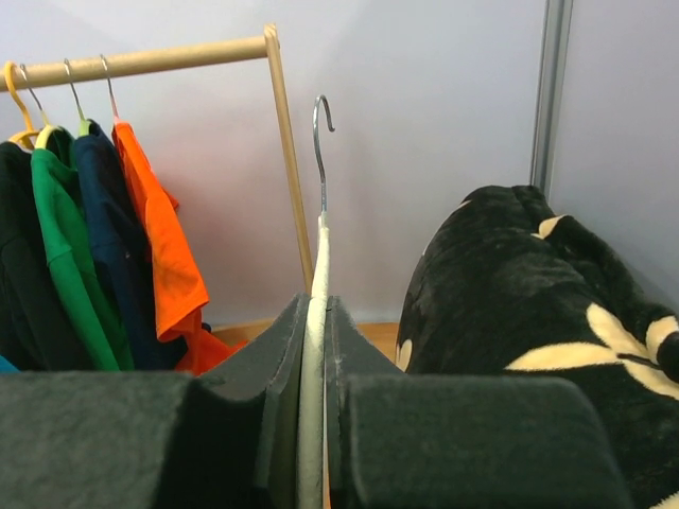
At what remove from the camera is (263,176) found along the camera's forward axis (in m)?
0.823

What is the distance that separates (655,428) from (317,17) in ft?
2.324

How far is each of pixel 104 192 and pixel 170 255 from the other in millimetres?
113

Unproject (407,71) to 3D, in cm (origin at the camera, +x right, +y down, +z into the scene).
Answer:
(12.4, -31.2, 71.1)

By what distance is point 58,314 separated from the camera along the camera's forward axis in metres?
0.438

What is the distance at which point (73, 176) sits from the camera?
546 millimetres

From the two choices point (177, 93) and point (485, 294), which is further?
point (177, 93)

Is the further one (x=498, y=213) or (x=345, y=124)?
(x=345, y=124)

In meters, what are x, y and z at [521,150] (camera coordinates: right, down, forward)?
(0.336, -0.185, 0.745)

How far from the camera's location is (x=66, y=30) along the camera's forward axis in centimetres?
74.6

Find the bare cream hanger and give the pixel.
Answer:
(319, 256)

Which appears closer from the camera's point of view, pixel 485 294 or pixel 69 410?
pixel 69 410

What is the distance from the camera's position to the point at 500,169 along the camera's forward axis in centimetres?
76.4

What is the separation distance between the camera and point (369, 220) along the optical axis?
837 mm

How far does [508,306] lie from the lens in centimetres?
39.3

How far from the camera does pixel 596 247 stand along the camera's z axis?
16.03 inches

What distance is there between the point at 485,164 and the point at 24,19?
0.884 metres

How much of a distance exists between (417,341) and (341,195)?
412mm
